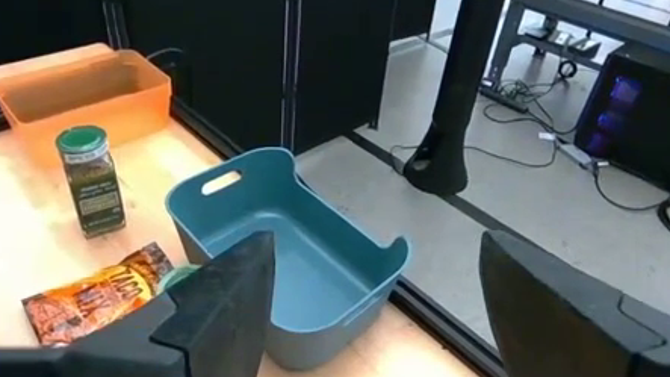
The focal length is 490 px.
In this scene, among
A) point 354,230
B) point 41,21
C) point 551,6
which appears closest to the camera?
point 354,230

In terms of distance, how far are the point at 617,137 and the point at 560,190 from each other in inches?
16.36

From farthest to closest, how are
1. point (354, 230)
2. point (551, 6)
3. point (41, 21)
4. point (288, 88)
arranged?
point (551, 6)
point (288, 88)
point (41, 21)
point (354, 230)

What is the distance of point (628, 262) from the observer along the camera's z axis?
177.3cm

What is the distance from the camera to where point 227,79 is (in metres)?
1.595

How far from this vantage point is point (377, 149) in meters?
2.163

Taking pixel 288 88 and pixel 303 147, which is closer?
pixel 288 88

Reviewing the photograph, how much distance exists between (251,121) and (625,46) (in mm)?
1655

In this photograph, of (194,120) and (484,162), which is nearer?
(194,120)

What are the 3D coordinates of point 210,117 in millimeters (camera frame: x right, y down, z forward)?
(-420, -241, 1636)

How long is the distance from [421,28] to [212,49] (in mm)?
1952

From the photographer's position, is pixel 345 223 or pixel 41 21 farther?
pixel 41 21

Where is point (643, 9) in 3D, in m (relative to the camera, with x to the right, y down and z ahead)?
(1.642, -0.951, 2.544)

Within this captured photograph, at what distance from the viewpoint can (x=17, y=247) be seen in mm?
477

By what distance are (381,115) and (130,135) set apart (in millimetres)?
1858

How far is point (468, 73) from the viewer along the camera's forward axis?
1.721m

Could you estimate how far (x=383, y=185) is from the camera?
1972 millimetres

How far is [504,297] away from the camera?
0.311 feet

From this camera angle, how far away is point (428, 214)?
1.871 meters

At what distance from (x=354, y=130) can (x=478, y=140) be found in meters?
0.595

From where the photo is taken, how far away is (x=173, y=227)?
51.9cm

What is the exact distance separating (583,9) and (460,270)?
4.938 ft

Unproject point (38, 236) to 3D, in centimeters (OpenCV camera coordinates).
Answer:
(-30.0, 4.9, 49.0)
